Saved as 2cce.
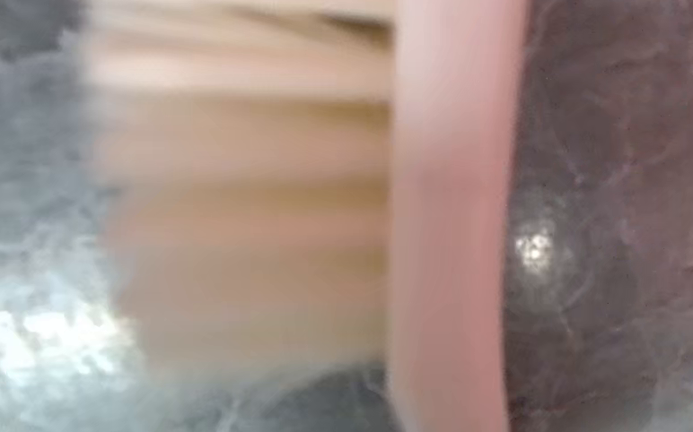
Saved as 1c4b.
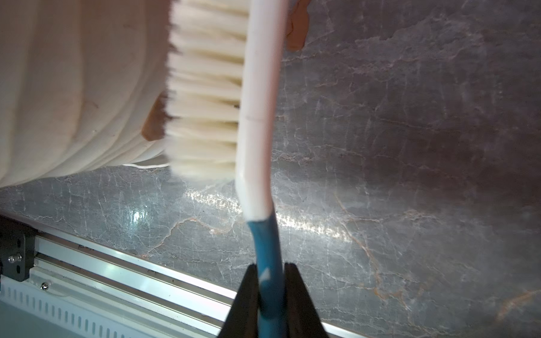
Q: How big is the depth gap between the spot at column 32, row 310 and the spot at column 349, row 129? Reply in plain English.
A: It's 9.6 cm deeper.
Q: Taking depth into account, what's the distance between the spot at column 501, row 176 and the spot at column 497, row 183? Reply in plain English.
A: Roughly 0.5 cm.
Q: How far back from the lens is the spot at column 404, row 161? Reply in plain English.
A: It's about 18.1 cm away.
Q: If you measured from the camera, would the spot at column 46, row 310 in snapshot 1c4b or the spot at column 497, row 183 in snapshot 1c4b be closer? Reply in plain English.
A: It looks like the spot at column 497, row 183 in snapshot 1c4b is nearer.
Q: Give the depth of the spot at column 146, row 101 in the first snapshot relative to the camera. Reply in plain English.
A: Looks like 8.0 cm.
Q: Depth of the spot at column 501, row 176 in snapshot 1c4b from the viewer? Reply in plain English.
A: The depth is 17.0 cm.
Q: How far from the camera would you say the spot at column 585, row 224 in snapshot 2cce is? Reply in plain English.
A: The spot at column 585, row 224 in snapshot 2cce sits about 8.5 cm away.
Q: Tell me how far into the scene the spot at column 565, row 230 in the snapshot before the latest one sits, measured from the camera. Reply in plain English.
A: It's roughly 8.6 cm from the lens.
